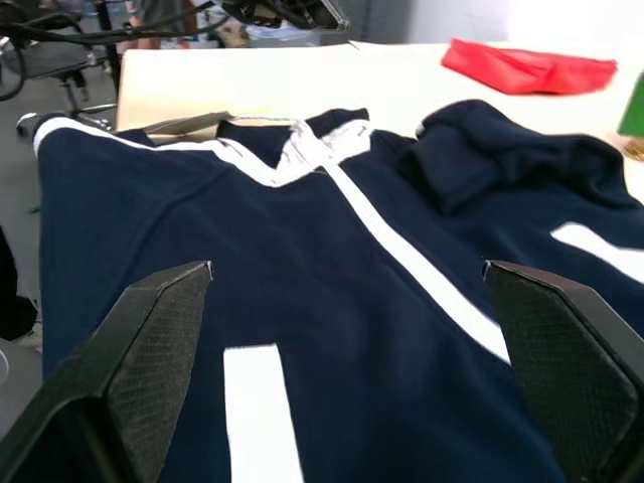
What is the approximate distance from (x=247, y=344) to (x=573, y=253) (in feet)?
0.670

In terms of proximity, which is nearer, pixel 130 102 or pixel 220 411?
pixel 220 411

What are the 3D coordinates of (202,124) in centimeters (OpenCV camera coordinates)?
(-11.1, -11.3, 38.6)

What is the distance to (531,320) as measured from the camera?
81 mm

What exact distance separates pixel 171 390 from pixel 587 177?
336mm

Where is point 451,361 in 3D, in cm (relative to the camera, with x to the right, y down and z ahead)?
(6.1, 5.6, 18.1)

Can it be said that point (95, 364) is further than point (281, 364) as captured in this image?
No

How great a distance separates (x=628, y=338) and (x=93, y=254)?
8.01 inches

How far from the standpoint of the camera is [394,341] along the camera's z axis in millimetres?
190

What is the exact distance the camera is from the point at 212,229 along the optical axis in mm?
242

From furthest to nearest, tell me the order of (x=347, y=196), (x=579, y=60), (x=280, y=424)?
(x=579, y=60) > (x=347, y=196) > (x=280, y=424)

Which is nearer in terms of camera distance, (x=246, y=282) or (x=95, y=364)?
(x=95, y=364)

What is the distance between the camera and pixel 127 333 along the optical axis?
0.064 m

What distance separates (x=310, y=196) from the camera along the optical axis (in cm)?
28.6

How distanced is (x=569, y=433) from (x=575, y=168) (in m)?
0.293

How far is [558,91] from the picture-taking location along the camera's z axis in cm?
61.9

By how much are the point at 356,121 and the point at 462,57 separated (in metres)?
0.392

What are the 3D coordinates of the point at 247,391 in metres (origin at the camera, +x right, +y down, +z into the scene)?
(-0.029, 0.063, 0.165)

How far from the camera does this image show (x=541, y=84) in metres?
0.607

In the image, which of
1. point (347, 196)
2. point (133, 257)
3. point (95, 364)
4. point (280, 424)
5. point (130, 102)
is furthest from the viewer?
point (130, 102)

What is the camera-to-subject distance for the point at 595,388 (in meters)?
0.062

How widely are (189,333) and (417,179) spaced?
257 millimetres

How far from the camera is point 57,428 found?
0.052 meters
